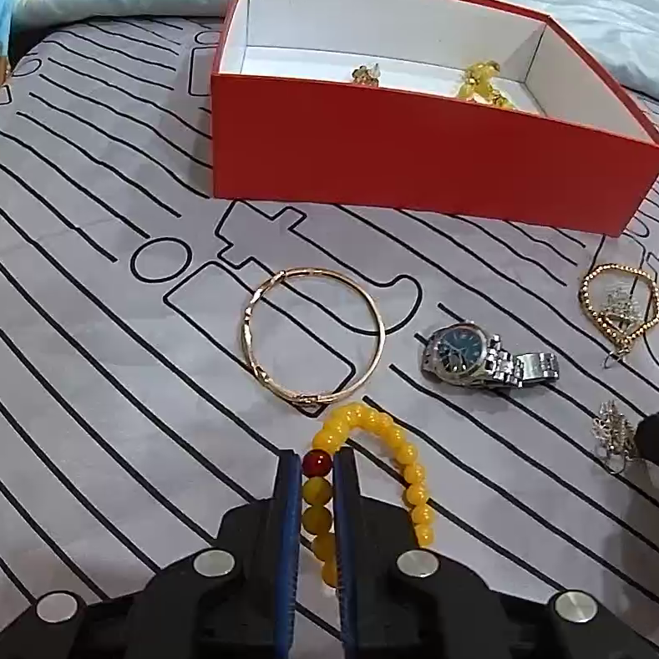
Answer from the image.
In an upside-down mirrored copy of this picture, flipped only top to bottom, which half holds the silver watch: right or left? right
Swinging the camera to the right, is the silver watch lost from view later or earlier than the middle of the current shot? later
